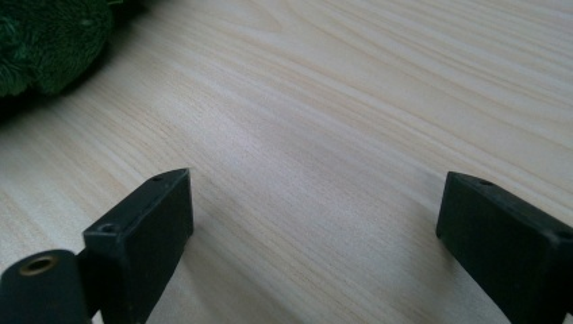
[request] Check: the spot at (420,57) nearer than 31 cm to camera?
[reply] Yes.
